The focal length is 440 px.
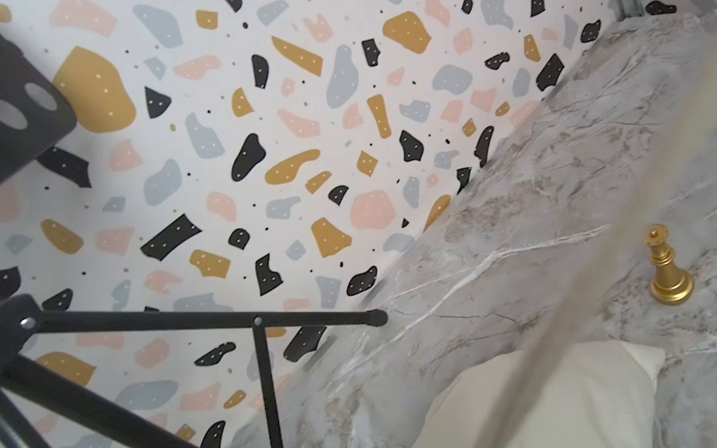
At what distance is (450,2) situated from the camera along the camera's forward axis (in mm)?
543

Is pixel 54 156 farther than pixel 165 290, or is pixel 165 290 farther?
pixel 165 290

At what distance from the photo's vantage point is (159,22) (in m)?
0.445

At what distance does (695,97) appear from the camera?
41.2 cm

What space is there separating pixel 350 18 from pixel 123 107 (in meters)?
0.238

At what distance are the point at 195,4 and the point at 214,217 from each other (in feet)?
0.628

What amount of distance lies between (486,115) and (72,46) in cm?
44.8

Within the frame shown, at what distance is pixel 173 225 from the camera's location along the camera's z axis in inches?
19.20

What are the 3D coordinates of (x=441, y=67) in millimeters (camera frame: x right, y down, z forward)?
(110, -187, 560)

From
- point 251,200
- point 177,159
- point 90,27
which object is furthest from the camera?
point 251,200

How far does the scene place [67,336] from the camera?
1.547 ft

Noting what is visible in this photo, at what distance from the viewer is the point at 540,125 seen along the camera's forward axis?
22.04 inches

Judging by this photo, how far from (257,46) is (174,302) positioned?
261 mm

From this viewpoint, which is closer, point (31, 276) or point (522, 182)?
point (31, 276)

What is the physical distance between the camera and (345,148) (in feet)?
1.765

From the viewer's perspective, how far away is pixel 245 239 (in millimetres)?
518

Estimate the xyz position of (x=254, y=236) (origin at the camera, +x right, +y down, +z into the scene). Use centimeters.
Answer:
(-10.9, 1.5, 52.1)

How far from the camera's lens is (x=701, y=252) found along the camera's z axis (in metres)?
0.313

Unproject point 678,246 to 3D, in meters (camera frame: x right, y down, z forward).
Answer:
(0.270, 0.017, 0.329)

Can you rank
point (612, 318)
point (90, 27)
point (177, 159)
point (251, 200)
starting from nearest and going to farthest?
point (612, 318), point (90, 27), point (177, 159), point (251, 200)

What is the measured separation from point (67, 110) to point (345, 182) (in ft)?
0.850

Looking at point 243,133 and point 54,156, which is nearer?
point 54,156

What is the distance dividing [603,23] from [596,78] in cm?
16.0
